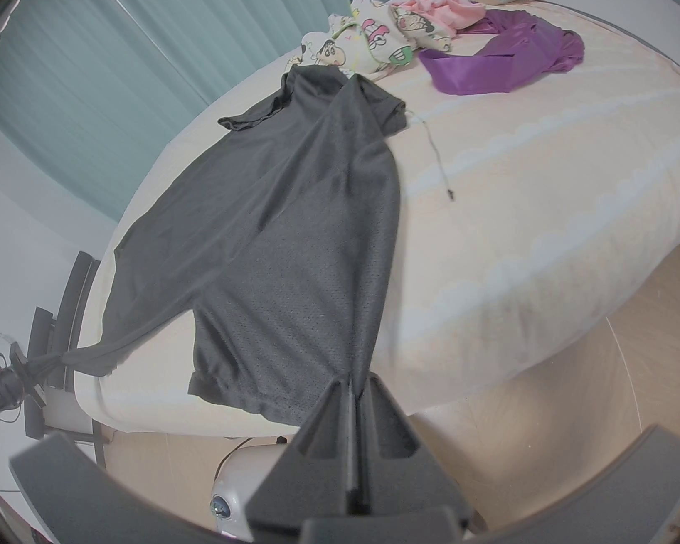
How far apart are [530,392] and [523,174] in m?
0.485

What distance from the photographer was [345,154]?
13.9 cm

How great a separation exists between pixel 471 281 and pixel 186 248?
0.834ft

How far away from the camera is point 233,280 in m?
0.142

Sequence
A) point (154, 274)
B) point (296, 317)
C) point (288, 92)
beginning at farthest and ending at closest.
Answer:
point (288, 92) > point (154, 274) > point (296, 317)

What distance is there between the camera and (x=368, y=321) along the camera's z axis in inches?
3.87

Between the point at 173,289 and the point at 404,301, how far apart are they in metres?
0.217

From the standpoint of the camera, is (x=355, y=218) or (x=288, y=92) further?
(x=288, y=92)

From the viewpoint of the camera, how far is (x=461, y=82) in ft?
0.448

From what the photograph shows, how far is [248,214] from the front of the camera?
168 mm

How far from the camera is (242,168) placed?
23.3cm

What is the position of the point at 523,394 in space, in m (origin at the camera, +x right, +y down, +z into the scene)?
(0.383, 0.265, 0.329)

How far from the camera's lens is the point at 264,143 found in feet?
0.780

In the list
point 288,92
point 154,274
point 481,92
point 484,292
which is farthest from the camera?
point 288,92

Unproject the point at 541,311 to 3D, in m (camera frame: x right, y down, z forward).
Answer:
(0.099, 0.020, 0.080)

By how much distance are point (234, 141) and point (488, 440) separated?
29.54 inches

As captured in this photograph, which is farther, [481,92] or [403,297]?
[481,92]

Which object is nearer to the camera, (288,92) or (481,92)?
(481,92)

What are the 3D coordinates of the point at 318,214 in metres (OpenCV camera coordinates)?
(-0.013, -0.036, 0.130)

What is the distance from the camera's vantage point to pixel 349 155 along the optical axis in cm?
13.7

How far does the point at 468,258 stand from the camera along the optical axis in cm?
9.6

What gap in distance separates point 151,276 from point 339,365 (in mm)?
280

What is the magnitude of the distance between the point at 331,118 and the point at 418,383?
196mm
